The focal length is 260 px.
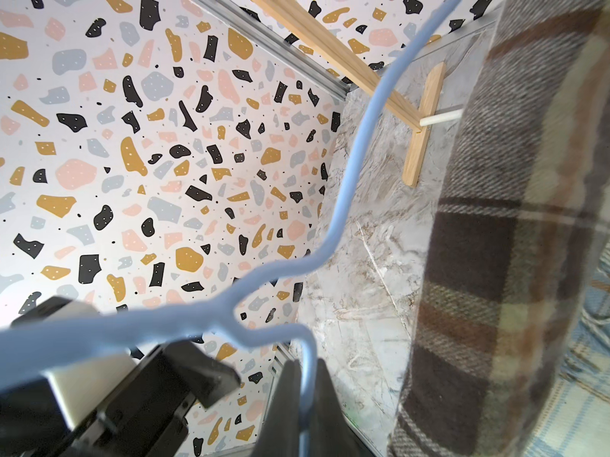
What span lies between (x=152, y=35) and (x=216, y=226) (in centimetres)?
39.6

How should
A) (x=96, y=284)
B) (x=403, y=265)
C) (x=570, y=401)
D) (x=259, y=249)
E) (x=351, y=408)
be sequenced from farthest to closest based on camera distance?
(x=259, y=249) → (x=96, y=284) → (x=351, y=408) → (x=403, y=265) → (x=570, y=401)

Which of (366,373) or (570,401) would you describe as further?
(366,373)

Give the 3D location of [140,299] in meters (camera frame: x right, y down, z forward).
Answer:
(-0.369, 0.149, 0.577)

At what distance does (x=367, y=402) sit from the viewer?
0.48 meters

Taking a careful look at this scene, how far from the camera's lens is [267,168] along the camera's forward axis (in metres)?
0.69

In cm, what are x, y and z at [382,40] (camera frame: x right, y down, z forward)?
(17.2, -38.9, 56.5)

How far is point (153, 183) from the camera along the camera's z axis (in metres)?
0.57

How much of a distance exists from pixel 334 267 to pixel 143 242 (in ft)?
1.43

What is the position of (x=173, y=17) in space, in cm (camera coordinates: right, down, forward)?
(-27.8, -41.8, 54.1)

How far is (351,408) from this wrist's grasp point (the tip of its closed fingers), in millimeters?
499

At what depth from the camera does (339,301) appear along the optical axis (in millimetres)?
589

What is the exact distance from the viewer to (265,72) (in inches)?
25.82

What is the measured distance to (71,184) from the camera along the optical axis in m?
0.50

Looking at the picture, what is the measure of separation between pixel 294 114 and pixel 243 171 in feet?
0.69

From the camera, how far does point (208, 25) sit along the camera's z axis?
576 millimetres

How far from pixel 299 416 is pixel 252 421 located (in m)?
0.84

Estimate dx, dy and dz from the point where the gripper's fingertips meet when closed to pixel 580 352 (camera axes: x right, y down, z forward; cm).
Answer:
(28.3, 6.9, 16.8)

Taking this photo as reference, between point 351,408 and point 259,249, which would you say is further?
point 259,249

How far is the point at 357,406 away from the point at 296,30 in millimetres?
587

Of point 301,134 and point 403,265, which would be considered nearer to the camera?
point 403,265

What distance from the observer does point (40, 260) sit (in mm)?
488

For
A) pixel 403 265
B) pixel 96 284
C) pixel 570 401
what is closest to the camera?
pixel 570 401

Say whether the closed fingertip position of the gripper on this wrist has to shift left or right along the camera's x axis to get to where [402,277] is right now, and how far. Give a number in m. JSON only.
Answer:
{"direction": "right", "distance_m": 0.177}

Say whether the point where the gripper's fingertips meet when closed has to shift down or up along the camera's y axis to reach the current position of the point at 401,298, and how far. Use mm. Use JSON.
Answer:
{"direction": "down", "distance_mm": 67}

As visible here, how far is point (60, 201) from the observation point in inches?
19.42

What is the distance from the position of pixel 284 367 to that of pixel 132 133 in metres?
0.62
